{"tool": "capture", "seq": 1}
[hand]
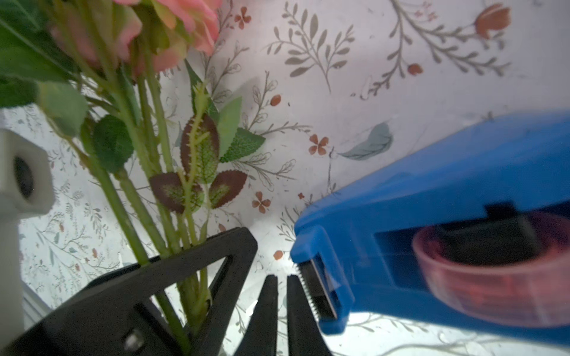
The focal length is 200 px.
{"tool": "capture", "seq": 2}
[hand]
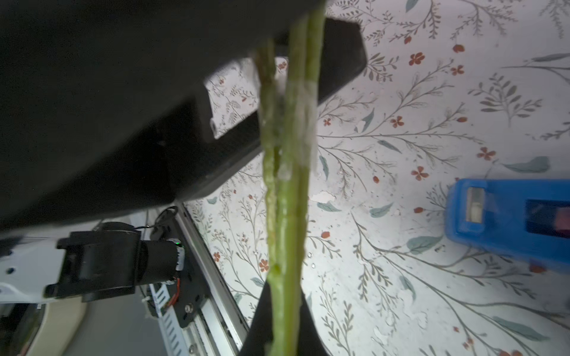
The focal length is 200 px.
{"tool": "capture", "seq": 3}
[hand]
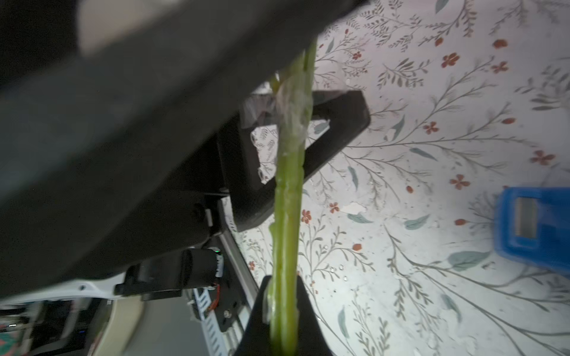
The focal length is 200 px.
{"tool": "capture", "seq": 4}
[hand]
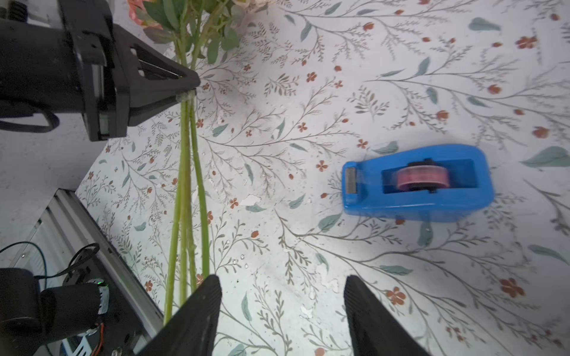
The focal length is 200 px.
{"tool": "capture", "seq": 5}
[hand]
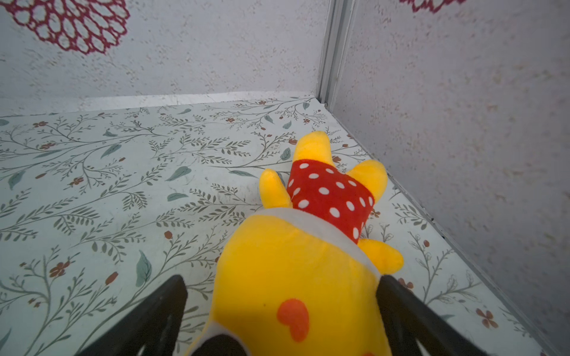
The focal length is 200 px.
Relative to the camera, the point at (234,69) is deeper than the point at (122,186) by 0.165 meters.
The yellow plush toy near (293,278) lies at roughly 0.098 meters from the camera.
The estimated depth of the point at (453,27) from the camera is 0.229 meters.
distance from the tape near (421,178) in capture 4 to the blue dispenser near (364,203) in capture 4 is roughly 0.052 meters
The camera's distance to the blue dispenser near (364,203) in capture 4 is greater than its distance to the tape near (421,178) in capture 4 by 0.031 meters.
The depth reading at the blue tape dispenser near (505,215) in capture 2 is 0.148 meters.
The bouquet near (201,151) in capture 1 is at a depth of 0.106 meters.
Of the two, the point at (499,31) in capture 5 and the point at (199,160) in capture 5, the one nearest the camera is the point at (499,31) in capture 5.
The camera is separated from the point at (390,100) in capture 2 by 0.247 meters.
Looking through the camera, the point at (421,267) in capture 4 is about 0.191 meters away.
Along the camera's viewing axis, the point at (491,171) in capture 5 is 0.215 meters out.
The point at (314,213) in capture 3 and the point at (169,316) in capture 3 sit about 0.439 meters from each other.
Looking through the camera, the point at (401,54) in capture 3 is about 0.271 meters away.
